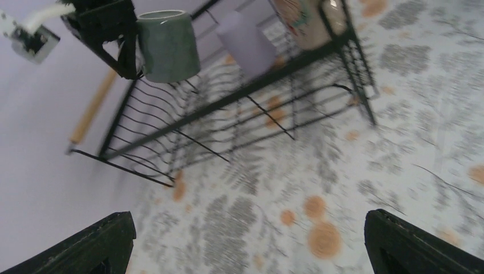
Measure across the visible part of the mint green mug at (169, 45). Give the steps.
Physical size ≈ 7.9 cm
Opposite edges: (140, 49), (196, 42)
Size in the image = √((196 - 140)² + (49 - 42)²) = 56 px
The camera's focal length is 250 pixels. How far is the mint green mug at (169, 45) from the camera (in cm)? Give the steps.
Distance from the camera = focal length × physical size / size in the image = 250 × 7.9 / 56 = 35.3 cm
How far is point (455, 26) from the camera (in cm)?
31.2
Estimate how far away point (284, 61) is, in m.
0.494
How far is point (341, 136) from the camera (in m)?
0.333
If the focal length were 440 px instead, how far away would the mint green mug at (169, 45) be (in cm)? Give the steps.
Distance from the camera = focal length × physical size / size in the image = 440 × 7.9 / 56 = 62.1 cm
